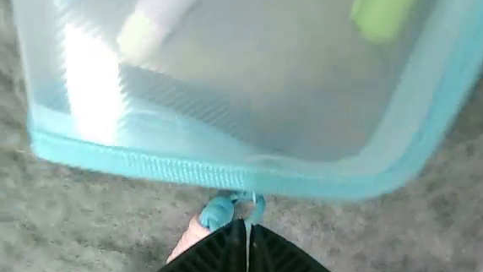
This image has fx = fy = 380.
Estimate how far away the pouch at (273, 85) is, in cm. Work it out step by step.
Actual size: about 15.6 cm
Edges: (26, 85), (471, 85)
Size in pixels = 471 - 26 = 445 px
Distance = focal length * actual size / size in pixels = 380 * 15.6 / 445 = 13.3 cm
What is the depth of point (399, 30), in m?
0.122
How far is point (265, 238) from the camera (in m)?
0.125
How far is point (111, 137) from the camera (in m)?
0.145
